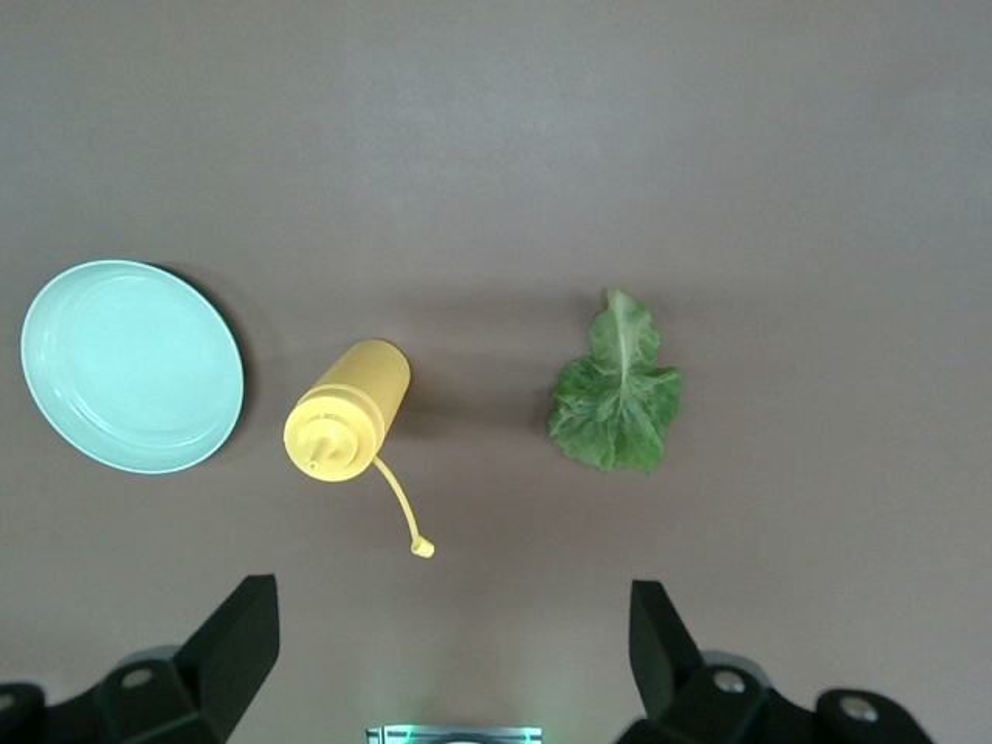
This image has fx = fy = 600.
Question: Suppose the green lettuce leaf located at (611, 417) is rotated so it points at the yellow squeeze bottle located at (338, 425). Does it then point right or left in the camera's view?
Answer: left

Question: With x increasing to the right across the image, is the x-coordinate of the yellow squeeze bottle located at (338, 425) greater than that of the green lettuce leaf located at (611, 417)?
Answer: no

